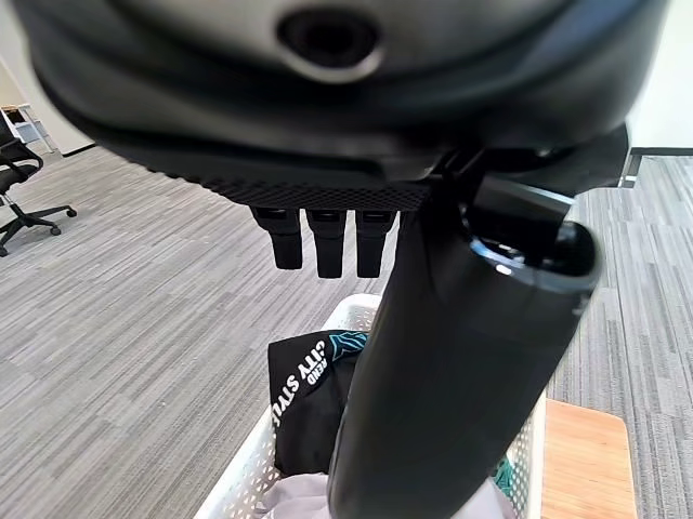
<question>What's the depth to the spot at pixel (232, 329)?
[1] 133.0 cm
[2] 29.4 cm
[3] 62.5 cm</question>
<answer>[1]</answer>
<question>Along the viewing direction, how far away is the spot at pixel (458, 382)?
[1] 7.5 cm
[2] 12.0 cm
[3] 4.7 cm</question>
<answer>[1]</answer>
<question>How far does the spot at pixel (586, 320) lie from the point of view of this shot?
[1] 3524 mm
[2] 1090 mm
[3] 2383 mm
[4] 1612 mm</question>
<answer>[2]</answer>
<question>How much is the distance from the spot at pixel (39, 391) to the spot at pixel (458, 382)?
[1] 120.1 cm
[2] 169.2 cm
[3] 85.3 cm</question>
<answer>[2]</answer>
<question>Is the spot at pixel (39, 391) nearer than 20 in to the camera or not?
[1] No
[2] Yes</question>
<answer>[1]</answer>
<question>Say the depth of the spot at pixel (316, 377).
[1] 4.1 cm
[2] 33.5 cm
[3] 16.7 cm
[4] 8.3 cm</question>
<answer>[2]</answer>
